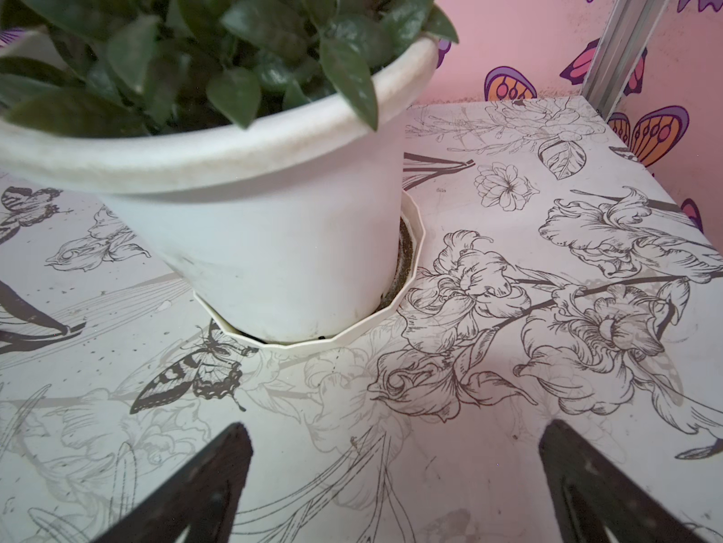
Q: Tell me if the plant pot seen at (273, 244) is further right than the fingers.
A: no
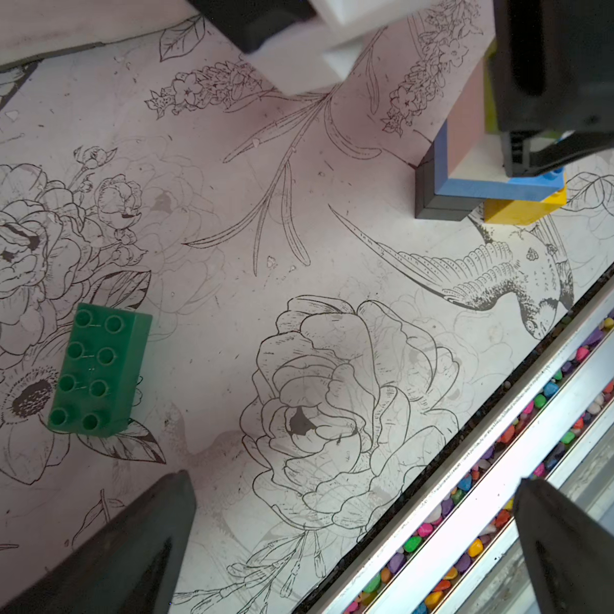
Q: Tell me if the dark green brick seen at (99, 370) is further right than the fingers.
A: no
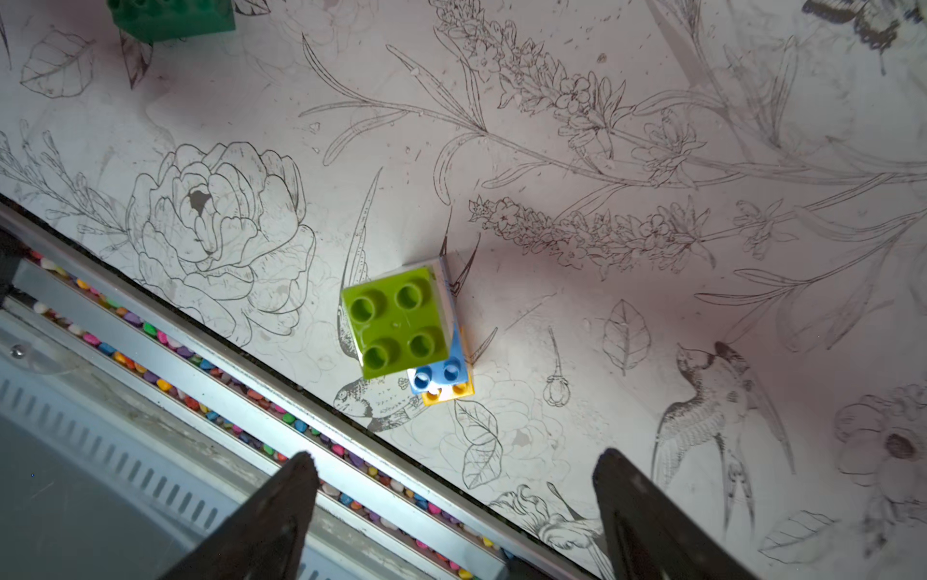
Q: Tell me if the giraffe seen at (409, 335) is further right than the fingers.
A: no
